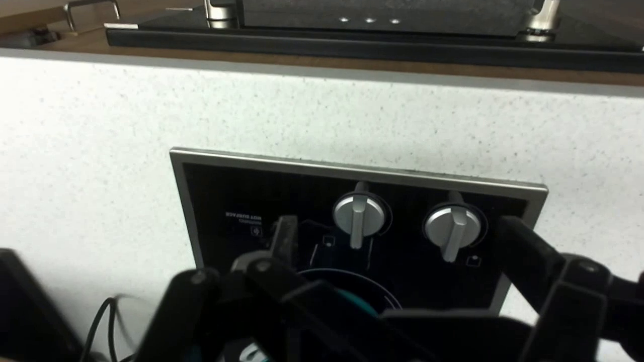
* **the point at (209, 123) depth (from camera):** 29 centimetres
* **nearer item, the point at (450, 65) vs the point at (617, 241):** the point at (617, 241)
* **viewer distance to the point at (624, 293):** 11 centimetres
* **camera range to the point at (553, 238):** 29 centimetres
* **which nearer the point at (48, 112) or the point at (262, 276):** the point at (262, 276)
